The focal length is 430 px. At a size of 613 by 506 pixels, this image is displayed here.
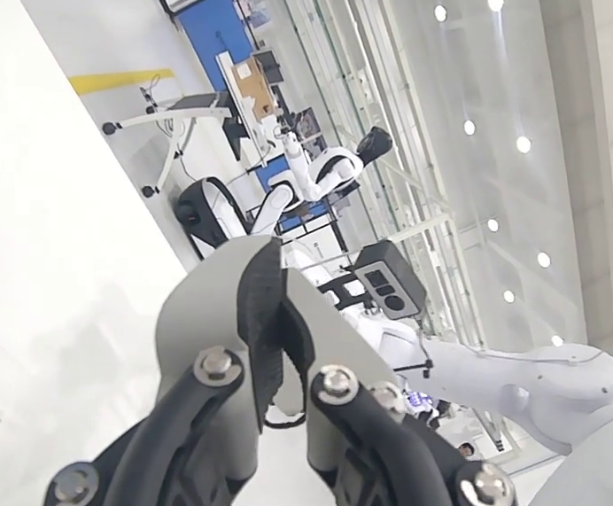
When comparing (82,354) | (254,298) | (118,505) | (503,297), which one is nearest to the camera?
(118,505)

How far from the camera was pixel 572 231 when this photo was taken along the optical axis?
500.0 centimetres

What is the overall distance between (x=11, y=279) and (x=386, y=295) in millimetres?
332

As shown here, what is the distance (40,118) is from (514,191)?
5.914 meters

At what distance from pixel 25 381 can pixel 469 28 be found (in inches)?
227.73

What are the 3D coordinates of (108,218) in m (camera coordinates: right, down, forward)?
(-0.281, -0.050, 0.587)

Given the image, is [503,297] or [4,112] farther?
[503,297]

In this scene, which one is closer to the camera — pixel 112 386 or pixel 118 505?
pixel 118 505

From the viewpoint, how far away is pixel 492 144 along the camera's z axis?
554.1 centimetres

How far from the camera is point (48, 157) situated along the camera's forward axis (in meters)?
0.502

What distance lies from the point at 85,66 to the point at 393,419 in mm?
3001

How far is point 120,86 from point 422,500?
133.54 inches

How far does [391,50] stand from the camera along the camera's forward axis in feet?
19.100

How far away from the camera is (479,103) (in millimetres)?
5406

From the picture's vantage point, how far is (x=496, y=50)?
4.799 metres

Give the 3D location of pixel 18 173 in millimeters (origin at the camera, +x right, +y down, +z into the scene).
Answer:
(-307, -86, 430)

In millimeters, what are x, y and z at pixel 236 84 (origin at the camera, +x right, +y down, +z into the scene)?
(-418, -1006, 2538)

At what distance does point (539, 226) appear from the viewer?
5421 millimetres

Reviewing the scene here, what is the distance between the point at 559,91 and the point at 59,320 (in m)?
5.188

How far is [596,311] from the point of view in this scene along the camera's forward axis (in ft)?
16.602

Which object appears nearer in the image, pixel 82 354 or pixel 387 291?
pixel 387 291

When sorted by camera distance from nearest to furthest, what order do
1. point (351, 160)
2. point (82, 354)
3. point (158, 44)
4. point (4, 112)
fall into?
point (82, 354) < point (4, 112) < point (351, 160) < point (158, 44)

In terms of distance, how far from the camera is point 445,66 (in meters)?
5.604
